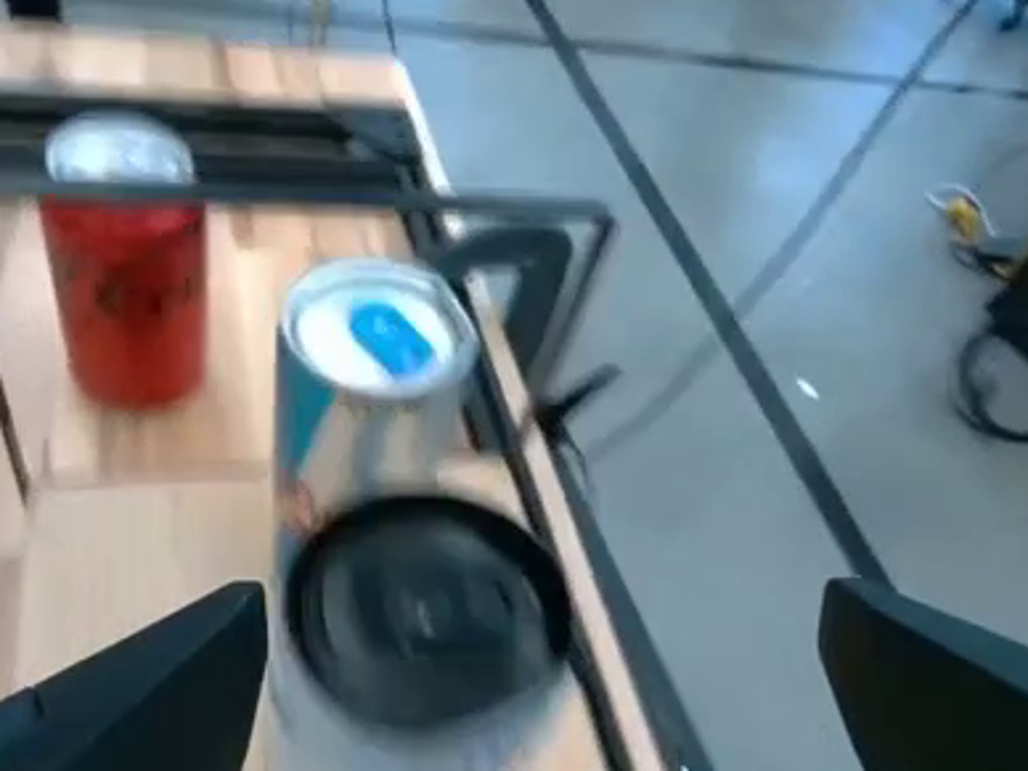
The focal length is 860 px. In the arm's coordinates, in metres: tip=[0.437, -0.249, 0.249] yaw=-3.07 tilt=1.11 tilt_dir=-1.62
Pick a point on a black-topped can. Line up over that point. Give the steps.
Black-topped can: at (417, 668)
Spot straight below the gripper: (470, 767)
Gap right in the image ≈ -0.010 m
Gap up in the image ≈ 0.016 m
Image right, in the arm's axes = (cos(yaw), sin(yaw)) = (cos(-3.07), sin(-3.07)) = (-0.997, -0.072)
Image up, in the arm's axes = (-sin(yaw), cos(yaw)) = (0.072, -0.997)
Move = gap right × image right + gap up × image up = -0.010 × (-0.997, -0.072) + 0.016 × (0.072, -0.997) = (0.011, -0.015) m
Goal = tip + move = (0.437, -0.249) + (0.011, -0.015) = (0.448, -0.264) m
Distance to move = √(0.011² + (-0.015)²) = 0.019 m
Already lined up (within 0.02 m)? 0.019 < 0.02, so yes
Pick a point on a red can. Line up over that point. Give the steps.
Red can: at (128, 255)
Spot straight below the gripper: (470, 767)
Gap right in the image ≈ -0.120 m
Gap up in the image ≈ 0.229 m
Image right, in the arm's axes = (cos(yaw), sin(yaw)) = (cos(-3.07), sin(-3.07)) = (-0.997, -0.072)
Image up, in the arm's axes = (-sin(yaw), cos(yaw)) = (0.072, -0.997)
Move = gap right × image right + gap up × image up = -0.120 × (-0.997, -0.072) + 0.229 × (0.072, -0.997) = (0.136, -0.220) m
Goal = tip + move = (0.437, -0.249) + (0.136, -0.220) = (0.573, -0.469) m
Distance to move = √(0.136² + (-0.220)²) = 0.259 m
Already lined up (within 0.02 m)? 0.259 ≥ 0.02, so no
